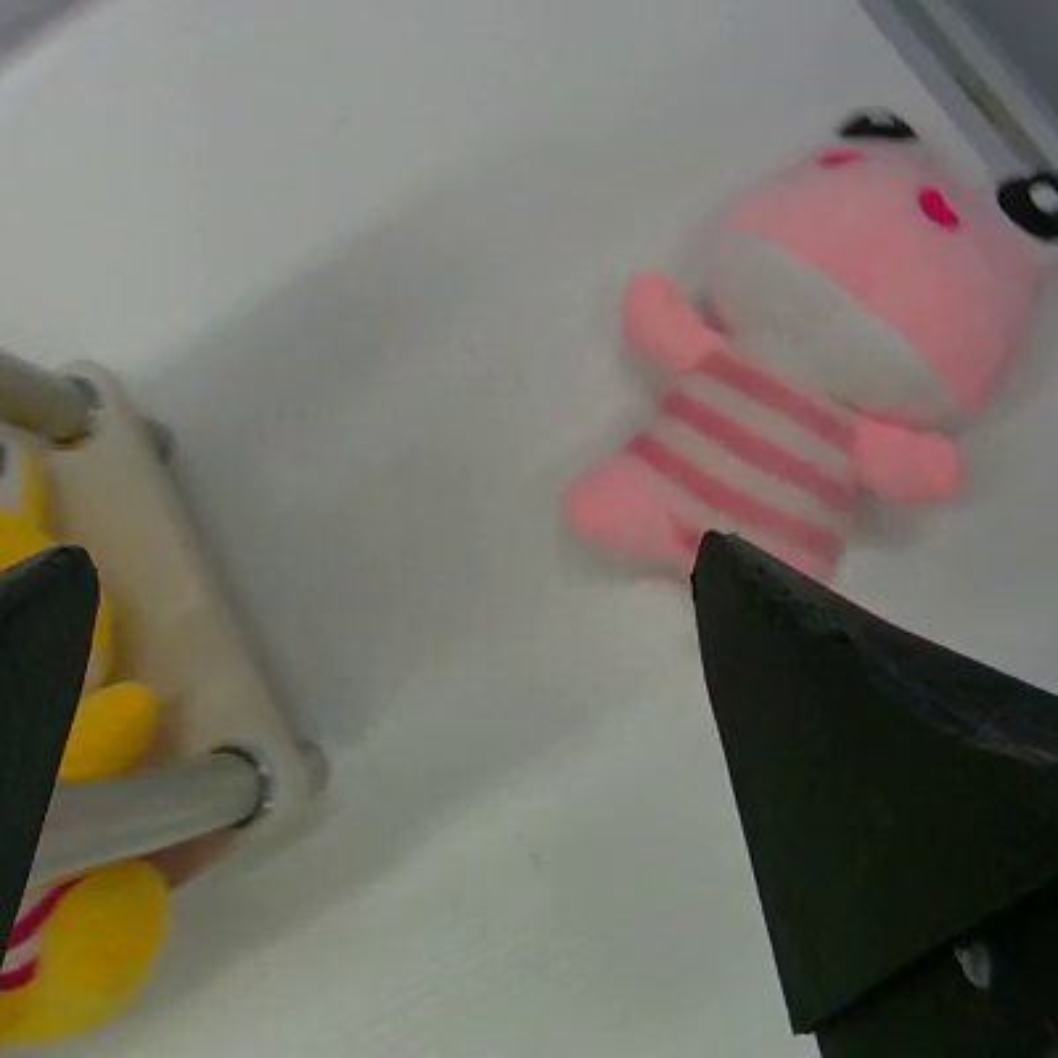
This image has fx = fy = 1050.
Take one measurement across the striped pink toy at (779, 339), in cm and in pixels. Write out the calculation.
True size ≈ 12.8 cm
Opposite edges: (638, 278), (963, 420)
Size in pixels = √((963 - 638)² + (420 - 278)²) = 355 px
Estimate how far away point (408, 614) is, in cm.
44.4
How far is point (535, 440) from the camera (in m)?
0.449
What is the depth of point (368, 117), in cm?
51.5
